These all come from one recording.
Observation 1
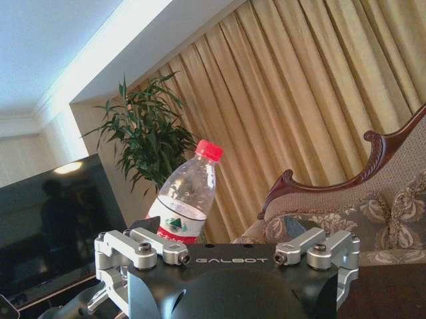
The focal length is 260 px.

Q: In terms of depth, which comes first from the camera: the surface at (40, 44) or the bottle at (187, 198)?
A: bottle at (187, 198)
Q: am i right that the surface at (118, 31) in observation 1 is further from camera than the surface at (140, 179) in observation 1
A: nope
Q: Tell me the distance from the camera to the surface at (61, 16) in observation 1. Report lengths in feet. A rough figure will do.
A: 6
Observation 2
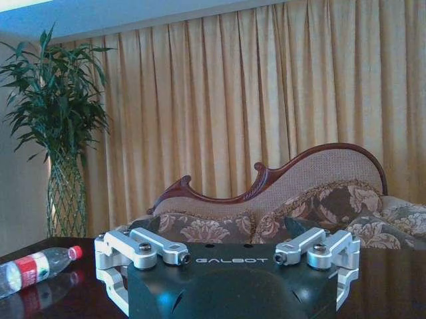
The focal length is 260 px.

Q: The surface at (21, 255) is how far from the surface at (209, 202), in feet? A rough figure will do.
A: 4
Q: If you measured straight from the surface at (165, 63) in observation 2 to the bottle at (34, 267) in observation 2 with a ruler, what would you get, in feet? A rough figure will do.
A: 8
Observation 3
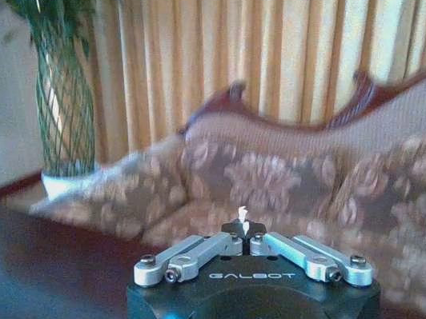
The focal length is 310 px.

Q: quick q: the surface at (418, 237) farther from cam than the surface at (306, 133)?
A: nope
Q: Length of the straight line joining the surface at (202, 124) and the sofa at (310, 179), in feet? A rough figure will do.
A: 2
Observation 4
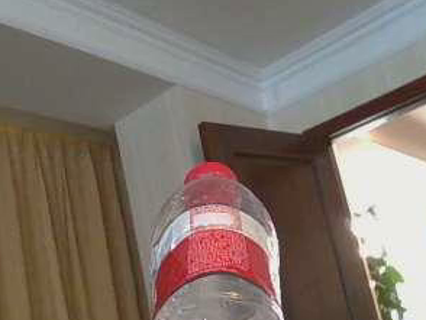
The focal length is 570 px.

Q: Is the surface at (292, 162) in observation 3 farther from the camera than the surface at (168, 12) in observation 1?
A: nope
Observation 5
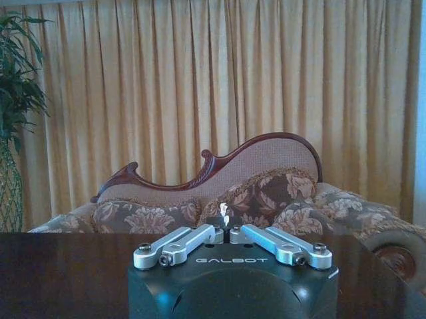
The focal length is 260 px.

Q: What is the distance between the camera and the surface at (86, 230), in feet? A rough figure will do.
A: 5
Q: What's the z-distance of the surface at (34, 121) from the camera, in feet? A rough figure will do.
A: 8
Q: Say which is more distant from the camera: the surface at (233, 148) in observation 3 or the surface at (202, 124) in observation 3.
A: surface at (202, 124) in observation 3
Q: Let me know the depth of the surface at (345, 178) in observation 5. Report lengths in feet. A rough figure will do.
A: 8
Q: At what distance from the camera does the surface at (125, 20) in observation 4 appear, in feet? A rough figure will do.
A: 8
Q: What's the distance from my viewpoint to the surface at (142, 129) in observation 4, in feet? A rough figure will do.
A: 9
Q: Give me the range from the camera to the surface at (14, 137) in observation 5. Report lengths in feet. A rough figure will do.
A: 7
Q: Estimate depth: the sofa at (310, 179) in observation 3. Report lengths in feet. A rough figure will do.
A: 4
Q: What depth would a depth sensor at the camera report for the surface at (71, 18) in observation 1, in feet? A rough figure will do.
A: 6
